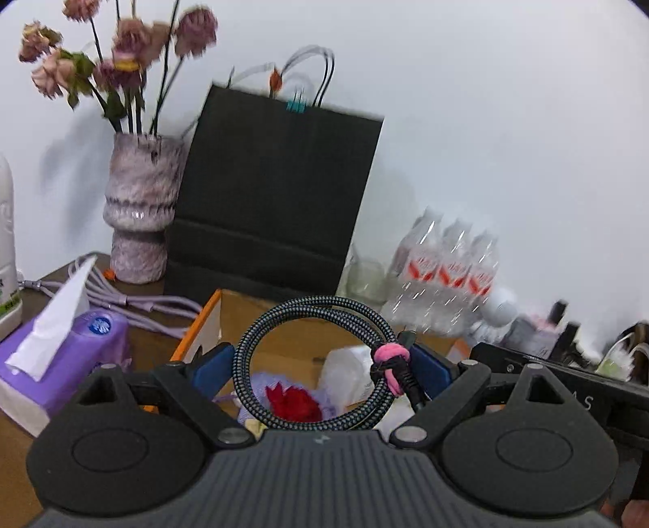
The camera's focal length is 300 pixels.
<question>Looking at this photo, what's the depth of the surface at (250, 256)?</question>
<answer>0.418 m</answer>
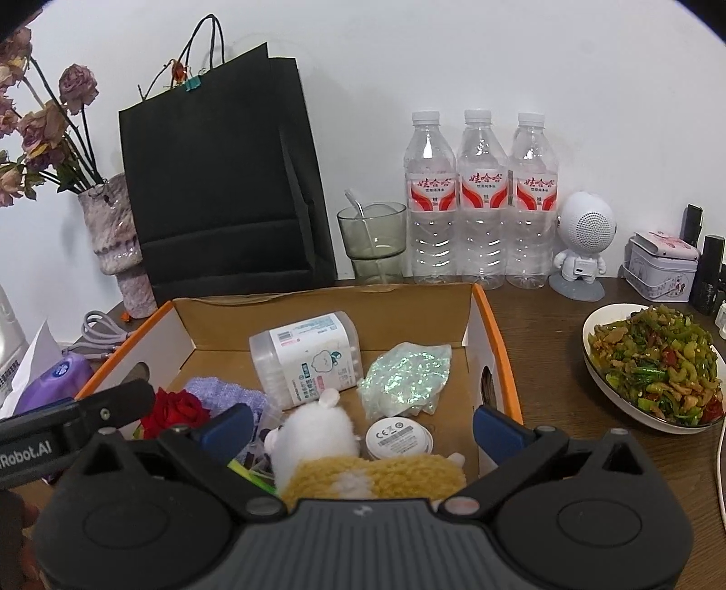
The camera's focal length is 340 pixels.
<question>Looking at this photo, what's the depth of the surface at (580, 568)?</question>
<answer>0.034 m</answer>
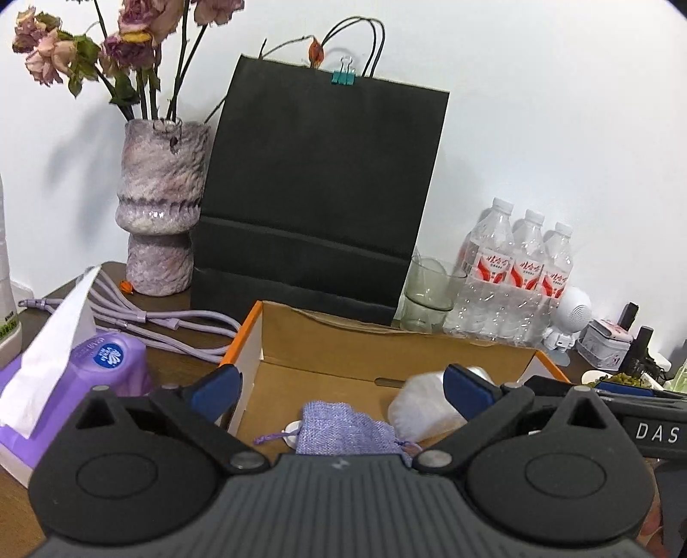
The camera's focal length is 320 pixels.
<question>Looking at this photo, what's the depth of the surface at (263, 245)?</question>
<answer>0.364 m</answer>
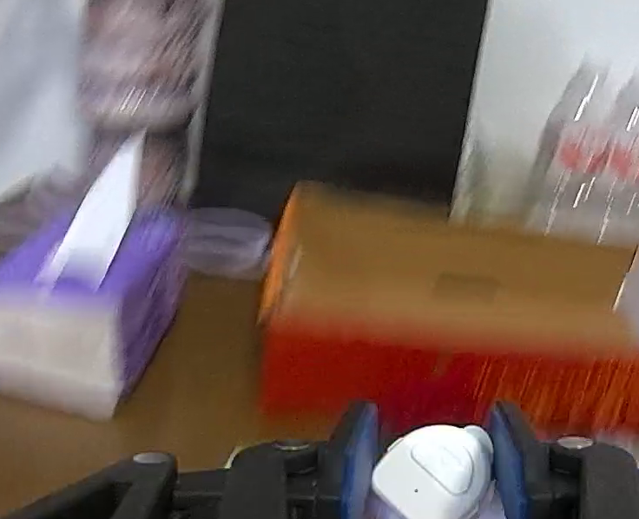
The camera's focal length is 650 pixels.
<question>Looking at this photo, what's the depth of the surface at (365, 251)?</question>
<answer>0.571 m</answer>
